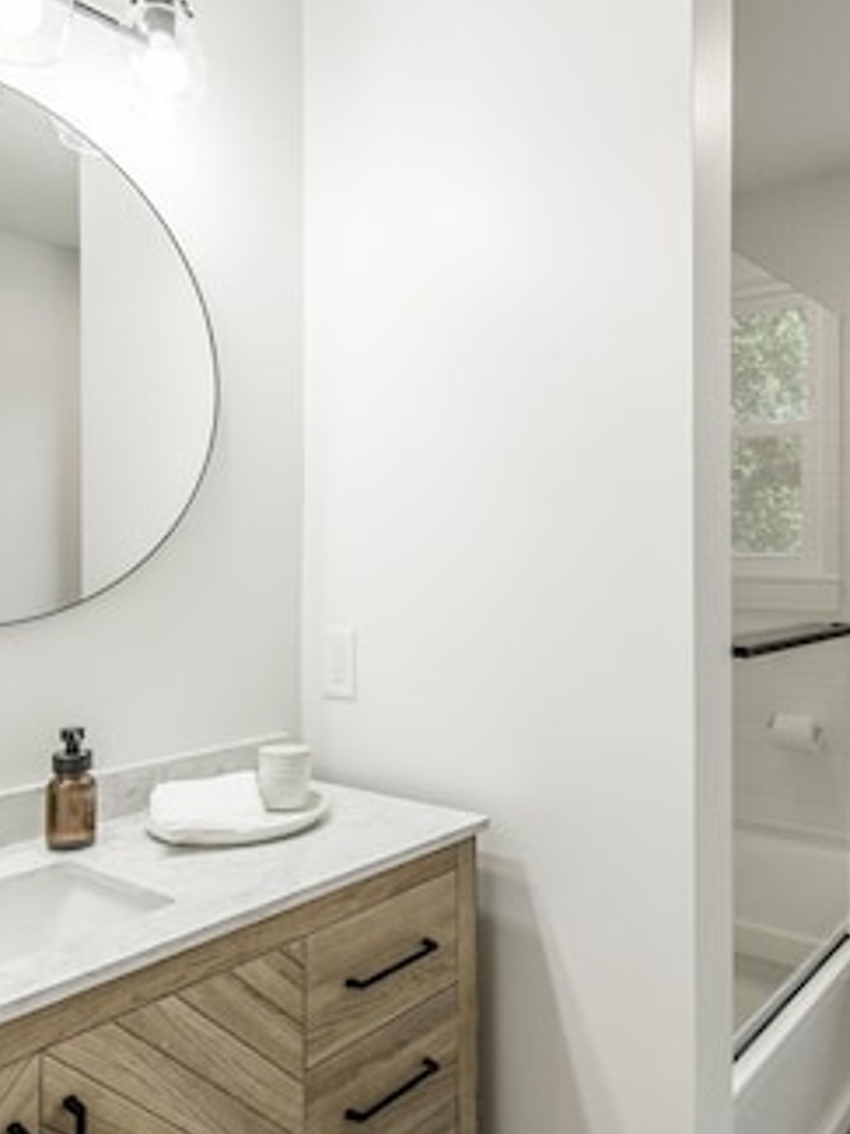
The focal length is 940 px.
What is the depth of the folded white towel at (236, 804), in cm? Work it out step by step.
Edge pixels: (145, 824), (326, 800)
True size ≈ 27.6 cm
Size in the image = √((326 - 145)² + (824 - 800)²) = 183 px
Depth = focal length · true size / size in the image = 940 · 27.6 / 183 = 141.8 cm
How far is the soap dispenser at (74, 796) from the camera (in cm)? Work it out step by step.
Edge pixels: (70, 726), (70, 851)
True size ≈ 18.3 cm
Size in the image = 851 - 726 = 125 px
Depth = focal length · true size / size in the image = 940 · 18.3 / 125 = 137.6 cm
